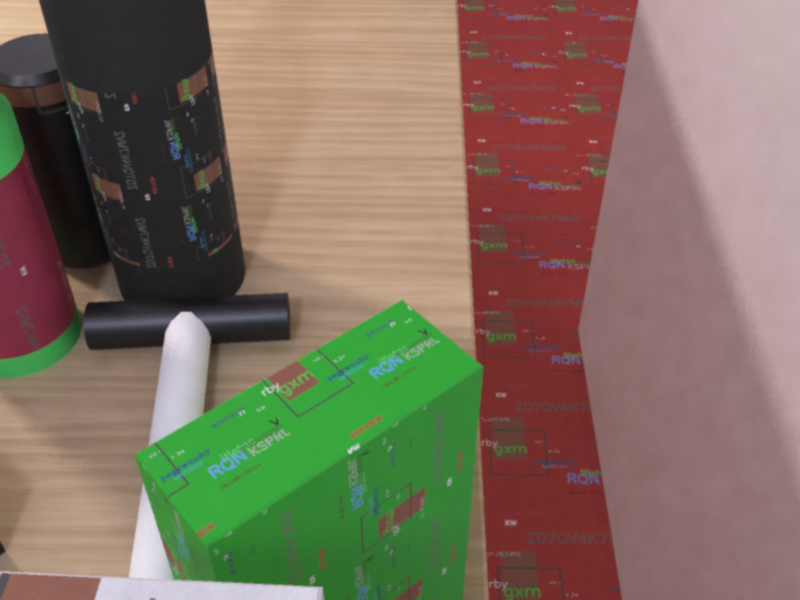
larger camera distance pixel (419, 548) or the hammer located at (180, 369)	hammer located at (180, 369)
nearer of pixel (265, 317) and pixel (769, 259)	pixel (265, 317)
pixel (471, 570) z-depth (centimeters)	43.6
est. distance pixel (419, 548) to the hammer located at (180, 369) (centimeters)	19.7
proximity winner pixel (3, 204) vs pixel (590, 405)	pixel (3, 204)
